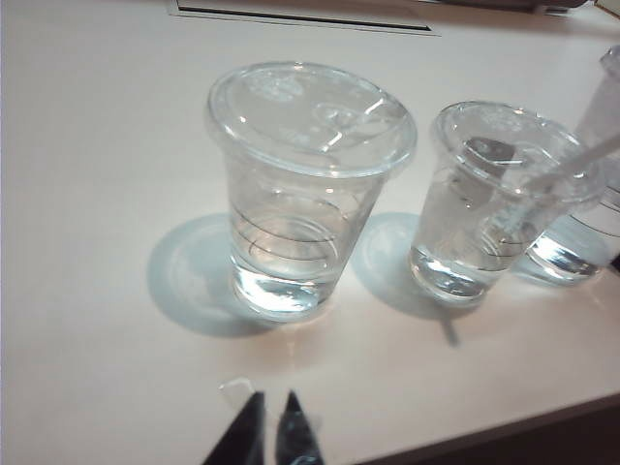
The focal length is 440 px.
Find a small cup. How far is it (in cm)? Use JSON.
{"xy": [313, 139], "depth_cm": 18.7}
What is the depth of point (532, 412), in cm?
25.1
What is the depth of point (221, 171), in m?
0.353
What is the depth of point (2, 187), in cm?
29.9
